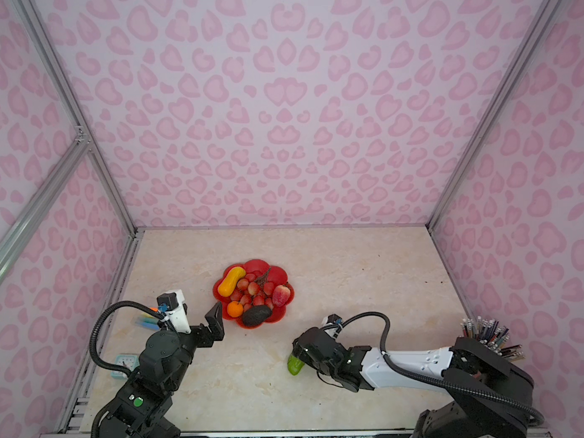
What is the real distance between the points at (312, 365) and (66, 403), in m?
0.689
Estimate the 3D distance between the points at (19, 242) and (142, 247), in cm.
51.8
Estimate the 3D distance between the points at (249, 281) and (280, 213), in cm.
34.9
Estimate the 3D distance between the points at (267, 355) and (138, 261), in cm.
59.2
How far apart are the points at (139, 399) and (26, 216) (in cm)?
49.9
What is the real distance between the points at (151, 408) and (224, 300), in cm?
47.7
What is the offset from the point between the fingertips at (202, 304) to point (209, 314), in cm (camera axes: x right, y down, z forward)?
3.0, 0.9, -8.6
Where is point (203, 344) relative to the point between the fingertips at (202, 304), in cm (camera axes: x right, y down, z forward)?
1.6, 7.3, -7.7
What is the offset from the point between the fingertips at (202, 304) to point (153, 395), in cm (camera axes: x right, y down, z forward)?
-4.8, 13.0, -19.2
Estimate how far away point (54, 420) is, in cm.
83.7
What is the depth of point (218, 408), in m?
0.817
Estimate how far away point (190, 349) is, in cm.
63.7
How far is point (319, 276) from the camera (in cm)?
109.0
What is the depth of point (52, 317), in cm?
82.6
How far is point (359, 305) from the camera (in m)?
1.018
